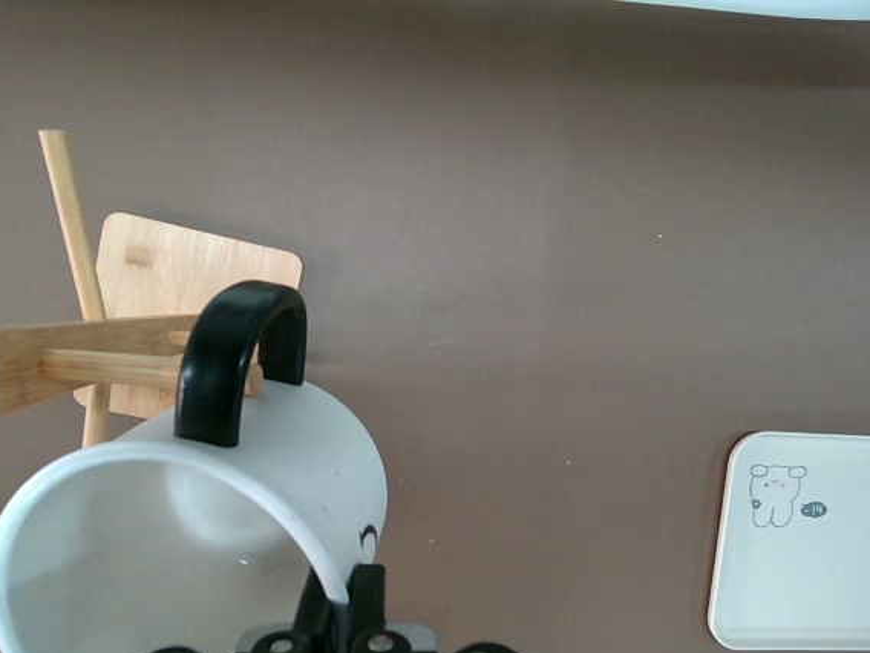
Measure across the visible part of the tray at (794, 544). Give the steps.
True span: about 21.9 cm
Opposite edges: (788, 434), (788, 649)
Span in pixels = 649 - 434 = 215 px
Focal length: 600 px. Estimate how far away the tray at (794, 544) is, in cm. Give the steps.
Distance from the camera = focal length * true span / span in pixels = 600 * 21.9 / 215 = 61.1 cm
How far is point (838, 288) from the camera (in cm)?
55.4
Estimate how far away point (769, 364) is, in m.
0.56
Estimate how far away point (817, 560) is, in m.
0.58
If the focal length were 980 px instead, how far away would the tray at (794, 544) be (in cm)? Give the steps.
Distance from the camera = focal length * true span / span in pixels = 980 * 21.9 / 215 = 99.8 cm
